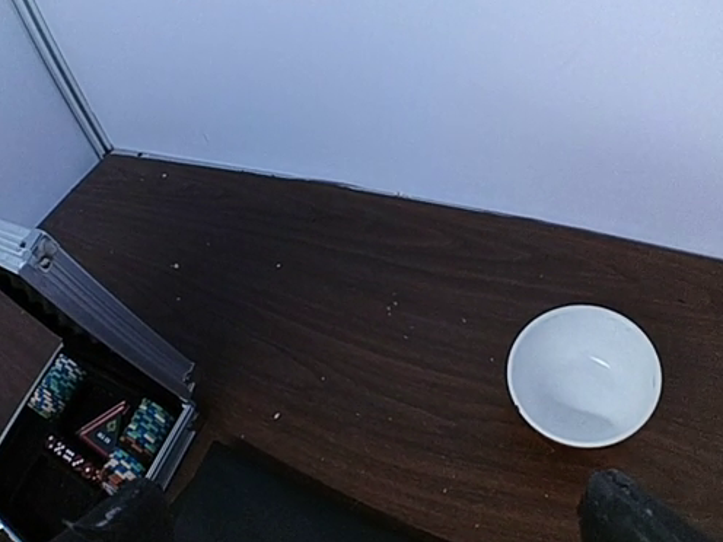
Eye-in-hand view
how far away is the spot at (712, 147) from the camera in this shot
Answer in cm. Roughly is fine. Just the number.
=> 35
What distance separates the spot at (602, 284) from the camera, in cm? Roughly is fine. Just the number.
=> 43
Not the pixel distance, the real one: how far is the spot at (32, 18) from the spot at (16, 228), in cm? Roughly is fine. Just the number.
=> 63
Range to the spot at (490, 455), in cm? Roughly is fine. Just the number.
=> 36
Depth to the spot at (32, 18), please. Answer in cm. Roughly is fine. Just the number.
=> 63
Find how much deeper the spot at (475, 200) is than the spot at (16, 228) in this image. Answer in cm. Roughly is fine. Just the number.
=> 27
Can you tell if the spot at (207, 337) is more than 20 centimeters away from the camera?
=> Yes
